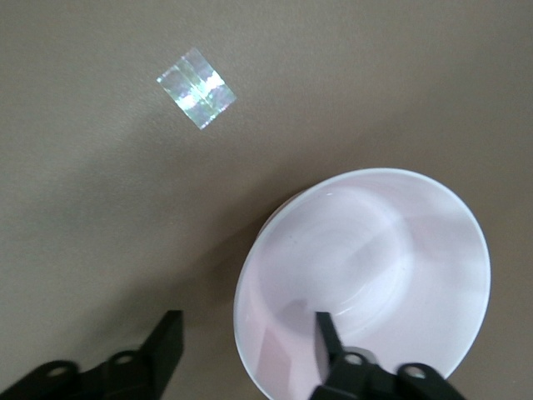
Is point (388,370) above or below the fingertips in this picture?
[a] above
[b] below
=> b
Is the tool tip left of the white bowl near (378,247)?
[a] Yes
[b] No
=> a
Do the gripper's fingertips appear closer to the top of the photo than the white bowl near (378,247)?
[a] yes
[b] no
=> b
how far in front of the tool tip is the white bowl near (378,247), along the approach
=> 1.0 in
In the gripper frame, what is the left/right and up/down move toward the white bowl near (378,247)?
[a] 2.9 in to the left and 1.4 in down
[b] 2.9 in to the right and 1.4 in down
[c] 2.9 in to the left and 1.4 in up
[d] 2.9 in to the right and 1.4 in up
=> d
